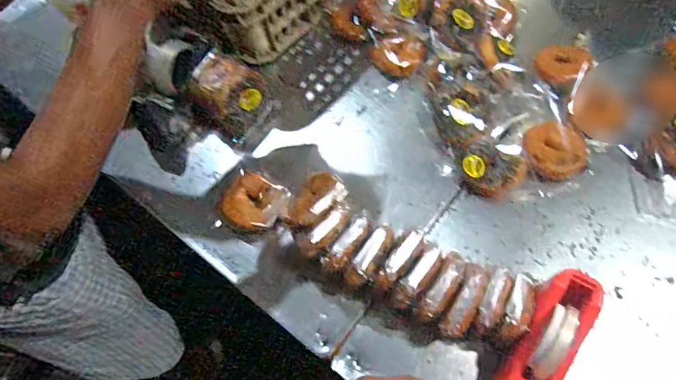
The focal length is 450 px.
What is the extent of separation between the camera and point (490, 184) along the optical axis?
70.9 cm

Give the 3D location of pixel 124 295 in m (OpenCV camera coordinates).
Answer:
(-0.391, 0.196, 0.880)

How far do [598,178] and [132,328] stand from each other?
2.963ft

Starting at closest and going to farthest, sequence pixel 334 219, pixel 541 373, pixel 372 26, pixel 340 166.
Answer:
1. pixel 541 373
2. pixel 334 219
3. pixel 340 166
4. pixel 372 26

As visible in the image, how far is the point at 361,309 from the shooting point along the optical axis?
0.643 metres

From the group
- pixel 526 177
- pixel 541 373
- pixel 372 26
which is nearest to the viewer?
pixel 541 373

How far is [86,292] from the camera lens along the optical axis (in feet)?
2.641

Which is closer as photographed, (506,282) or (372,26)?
(506,282)

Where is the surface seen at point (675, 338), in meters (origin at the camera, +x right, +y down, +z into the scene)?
(0.458, 0.201, 0.563)

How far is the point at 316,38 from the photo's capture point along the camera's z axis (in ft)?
3.036

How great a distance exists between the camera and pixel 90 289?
0.808m

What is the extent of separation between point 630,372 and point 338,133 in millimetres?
563

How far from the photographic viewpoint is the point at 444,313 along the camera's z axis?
1.798ft

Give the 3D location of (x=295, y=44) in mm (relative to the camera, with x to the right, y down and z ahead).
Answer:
(-83, -297, 926)

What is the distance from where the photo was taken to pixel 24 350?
80.9cm

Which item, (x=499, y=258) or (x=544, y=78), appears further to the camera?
(x=544, y=78)

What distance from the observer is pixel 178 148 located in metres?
0.850

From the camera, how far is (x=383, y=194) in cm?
73.5

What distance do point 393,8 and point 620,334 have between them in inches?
26.35

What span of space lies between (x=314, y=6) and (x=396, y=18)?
0.179 m

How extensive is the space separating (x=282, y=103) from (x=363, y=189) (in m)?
0.258

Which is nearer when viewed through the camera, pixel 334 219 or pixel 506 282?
pixel 506 282

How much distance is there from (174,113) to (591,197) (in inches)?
28.15
